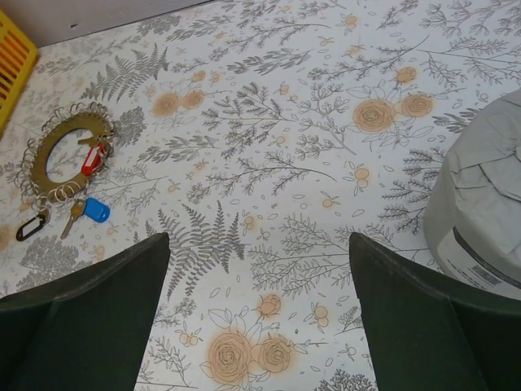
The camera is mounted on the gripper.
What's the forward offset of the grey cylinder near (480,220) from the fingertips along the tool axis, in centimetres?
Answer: 1.1 cm
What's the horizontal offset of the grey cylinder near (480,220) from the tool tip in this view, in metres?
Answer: 0.109 m right
